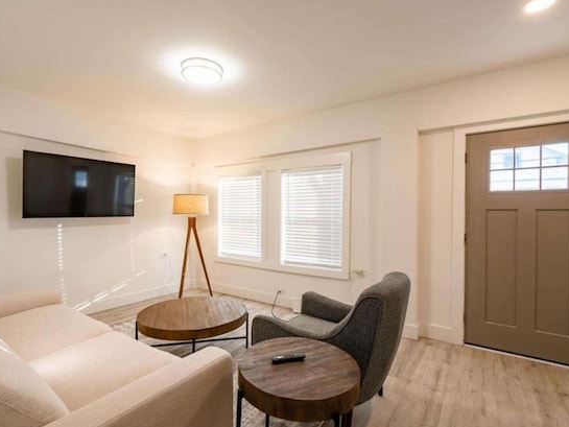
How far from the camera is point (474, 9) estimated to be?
1963mm

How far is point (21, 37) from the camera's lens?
2.13 meters

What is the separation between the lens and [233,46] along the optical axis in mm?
2303

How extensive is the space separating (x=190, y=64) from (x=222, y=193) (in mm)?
2524

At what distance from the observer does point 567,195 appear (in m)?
2.55

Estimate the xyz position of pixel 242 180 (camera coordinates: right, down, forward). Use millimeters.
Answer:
(-666, -526, 4559)

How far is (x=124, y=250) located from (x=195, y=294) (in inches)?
50.1

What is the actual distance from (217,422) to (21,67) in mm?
3347

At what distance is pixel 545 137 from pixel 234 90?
2925 mm

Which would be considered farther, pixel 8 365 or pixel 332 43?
pixel 332 43

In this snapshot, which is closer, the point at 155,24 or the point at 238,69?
the point at 155,24

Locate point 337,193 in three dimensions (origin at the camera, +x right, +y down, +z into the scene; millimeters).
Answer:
(663, -249, 3691)

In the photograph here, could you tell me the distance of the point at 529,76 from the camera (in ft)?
8.68

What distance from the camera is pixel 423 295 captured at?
3.16m

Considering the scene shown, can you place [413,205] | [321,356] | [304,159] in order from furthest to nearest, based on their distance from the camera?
1. [304,159]
2. [413,205]
3. [321,356]

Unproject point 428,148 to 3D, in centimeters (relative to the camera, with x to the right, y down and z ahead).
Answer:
(152, -69, 315)

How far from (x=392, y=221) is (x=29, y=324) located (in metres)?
3.30

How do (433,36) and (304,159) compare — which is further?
(304,159)

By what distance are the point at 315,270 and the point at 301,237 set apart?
0.49 meters

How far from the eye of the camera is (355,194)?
3.56m

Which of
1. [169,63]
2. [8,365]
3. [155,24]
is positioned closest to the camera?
[8,365]

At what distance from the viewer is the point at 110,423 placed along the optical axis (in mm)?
917

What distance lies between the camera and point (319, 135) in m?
3.74
